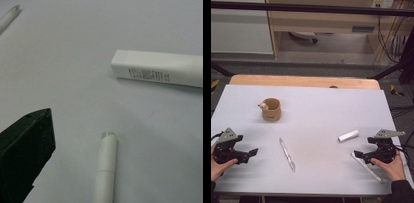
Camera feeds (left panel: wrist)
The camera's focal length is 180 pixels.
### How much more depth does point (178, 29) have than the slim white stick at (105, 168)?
Approx. 6.1cm

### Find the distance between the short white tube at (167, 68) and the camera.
Approx. 13.6cm

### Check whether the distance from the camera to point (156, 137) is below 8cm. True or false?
False

